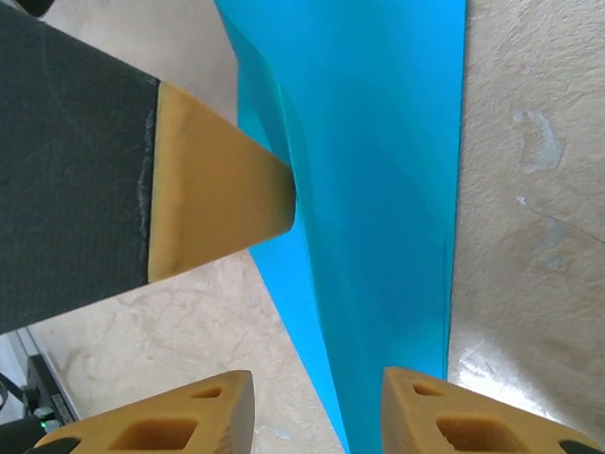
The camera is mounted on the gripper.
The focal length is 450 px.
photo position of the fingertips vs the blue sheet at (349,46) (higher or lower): lower
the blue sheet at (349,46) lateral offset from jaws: right by 0.008 metres
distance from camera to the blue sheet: 0.130 metres
